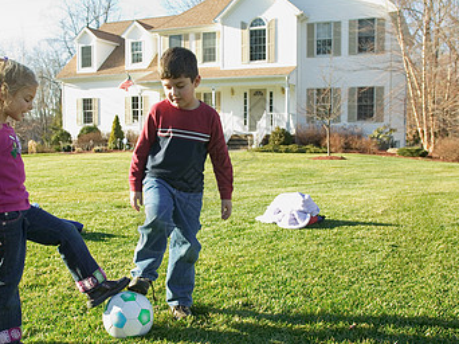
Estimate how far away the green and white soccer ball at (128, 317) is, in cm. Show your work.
Opposite edges: (102, 314), (153, 314)
Real size ≈ 29.3 cm
Apparent size = 153 - 102 = 51 px
Focal length ≈ 500 px
Depth = focal length × real size / apparent size = 500 × 29.3 / 51 = 287.3 cm
